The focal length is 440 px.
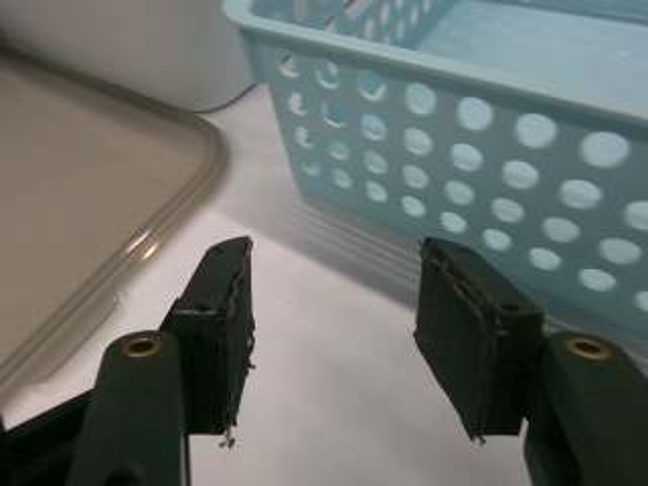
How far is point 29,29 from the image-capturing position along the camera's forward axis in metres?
0.273

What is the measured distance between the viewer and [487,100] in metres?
0.109

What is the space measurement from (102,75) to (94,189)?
3.66 inches

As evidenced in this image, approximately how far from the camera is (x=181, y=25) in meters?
0.195

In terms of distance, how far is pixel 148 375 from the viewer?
0.193ft

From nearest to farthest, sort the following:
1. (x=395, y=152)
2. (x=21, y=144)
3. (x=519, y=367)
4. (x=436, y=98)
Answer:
(x=519, y=367) → (x=436, y=98) → (x=395, y=152) → (x=21, y=144)

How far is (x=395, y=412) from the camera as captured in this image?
0.139 metres

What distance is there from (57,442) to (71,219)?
0.169 metres

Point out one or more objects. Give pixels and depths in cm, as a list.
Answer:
- blue basket (519,173): 12.1 cm
- grey lid (3,223): 20.5 cm

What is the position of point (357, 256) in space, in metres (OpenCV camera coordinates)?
(0.013, 0.005, 0.175)

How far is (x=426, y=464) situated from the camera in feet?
0.425

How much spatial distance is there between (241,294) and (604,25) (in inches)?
10.47

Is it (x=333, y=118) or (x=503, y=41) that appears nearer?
(x=333, y=118)

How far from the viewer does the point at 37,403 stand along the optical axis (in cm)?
15.1

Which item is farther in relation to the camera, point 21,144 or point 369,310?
point 21,144

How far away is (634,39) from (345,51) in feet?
0.663

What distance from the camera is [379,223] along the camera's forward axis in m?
0.181

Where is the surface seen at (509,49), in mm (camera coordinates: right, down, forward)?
(100, -105, 243)
